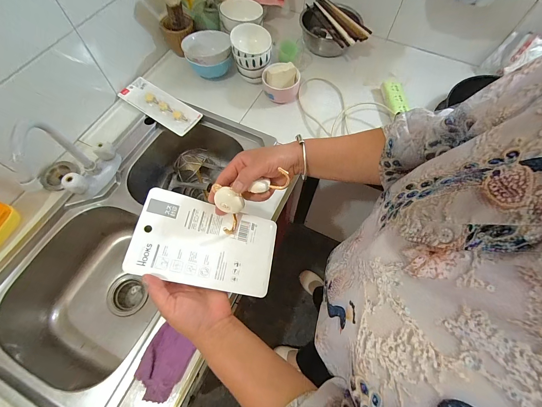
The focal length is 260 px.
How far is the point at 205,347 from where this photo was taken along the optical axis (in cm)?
31.9

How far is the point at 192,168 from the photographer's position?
0.792 m

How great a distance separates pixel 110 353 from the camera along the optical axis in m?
0.655

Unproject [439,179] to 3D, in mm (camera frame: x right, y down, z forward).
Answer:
(159, -22, 245)

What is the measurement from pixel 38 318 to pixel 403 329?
79.3cm

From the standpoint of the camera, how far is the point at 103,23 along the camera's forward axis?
27.75 inches

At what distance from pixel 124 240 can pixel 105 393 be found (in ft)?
1.285

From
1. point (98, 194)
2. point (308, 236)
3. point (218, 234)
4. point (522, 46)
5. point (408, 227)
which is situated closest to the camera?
point (408, 227)

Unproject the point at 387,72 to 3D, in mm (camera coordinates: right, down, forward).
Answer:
(384, -430, 856)

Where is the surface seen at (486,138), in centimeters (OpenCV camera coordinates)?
(19.1, -5.8, 23.0)

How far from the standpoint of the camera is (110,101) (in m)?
0.775

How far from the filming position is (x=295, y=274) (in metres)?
1.346

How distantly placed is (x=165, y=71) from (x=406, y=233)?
0.877 meters

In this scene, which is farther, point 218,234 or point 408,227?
point 218,234

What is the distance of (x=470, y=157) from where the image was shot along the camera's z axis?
0.771 feet

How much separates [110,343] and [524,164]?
0.853 meters

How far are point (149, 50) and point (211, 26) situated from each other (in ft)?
0.673

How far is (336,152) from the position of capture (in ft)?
1.258

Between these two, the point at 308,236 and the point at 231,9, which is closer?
the point at 231,9

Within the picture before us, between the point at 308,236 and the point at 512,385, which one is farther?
the point at 308,236

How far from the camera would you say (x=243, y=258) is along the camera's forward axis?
39.0cm

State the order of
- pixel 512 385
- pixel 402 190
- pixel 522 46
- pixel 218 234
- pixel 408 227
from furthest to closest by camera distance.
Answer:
pixel 522 46, pixel 218 234, pixel 402 190, pixel 408 227, pixel 512 385
